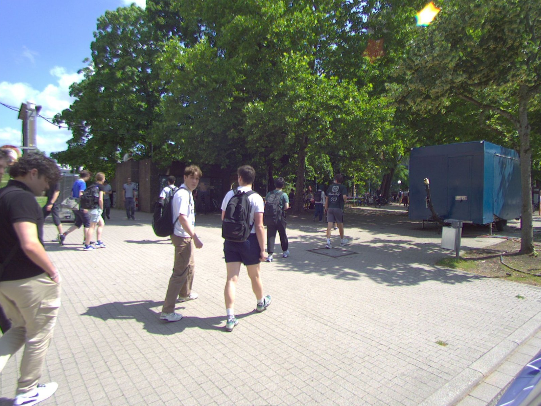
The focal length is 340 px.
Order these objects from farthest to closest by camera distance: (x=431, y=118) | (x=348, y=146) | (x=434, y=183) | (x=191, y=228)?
(x=431, y=118) → (x=348, y=146) → (x=434, y=183) → (x=191, y=228)

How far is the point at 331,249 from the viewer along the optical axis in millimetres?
8395

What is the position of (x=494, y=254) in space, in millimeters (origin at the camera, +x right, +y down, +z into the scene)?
(5247, 1170, 7928)

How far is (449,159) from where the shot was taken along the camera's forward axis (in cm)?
1151

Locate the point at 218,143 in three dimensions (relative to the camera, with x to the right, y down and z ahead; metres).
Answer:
(-2.61, -2.83, 16.71)

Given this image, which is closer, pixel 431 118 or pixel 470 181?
pixel 470 181

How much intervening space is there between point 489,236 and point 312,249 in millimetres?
6450

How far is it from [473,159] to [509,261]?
4.58 metres

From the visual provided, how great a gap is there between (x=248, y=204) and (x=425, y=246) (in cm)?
708

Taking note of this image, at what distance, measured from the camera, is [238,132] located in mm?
17107

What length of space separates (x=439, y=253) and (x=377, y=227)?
14.1ft

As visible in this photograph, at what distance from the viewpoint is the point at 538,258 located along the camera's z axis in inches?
295

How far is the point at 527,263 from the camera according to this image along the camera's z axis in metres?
7.24

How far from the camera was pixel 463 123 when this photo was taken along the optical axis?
1538cm

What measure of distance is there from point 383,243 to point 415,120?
1178cm

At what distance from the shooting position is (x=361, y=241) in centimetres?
962

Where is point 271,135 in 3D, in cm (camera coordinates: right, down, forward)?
(1, -301, 1540)

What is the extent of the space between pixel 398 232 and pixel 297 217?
6.87 meters

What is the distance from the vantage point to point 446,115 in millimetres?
15827

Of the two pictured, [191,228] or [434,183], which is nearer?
[191,228]

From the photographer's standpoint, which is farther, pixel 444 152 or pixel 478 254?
pixel 444 152

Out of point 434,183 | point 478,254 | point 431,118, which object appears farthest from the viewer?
point 431,118

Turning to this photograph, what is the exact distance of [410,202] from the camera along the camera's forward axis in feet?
41.0
